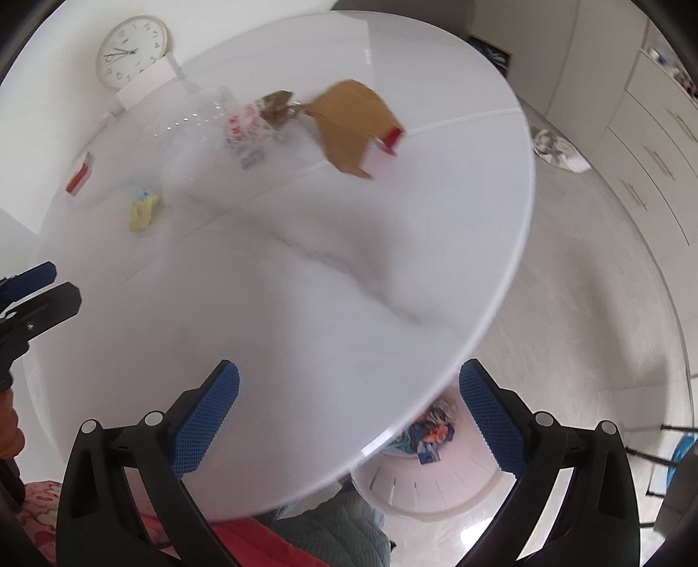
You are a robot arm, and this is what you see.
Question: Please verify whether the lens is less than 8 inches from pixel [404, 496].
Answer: nope

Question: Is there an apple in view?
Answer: nope

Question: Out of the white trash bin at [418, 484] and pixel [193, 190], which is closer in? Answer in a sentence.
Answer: The nearer one is pixel [193, 190].

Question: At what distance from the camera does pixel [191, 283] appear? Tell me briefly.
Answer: Depth: 7.7 inches.

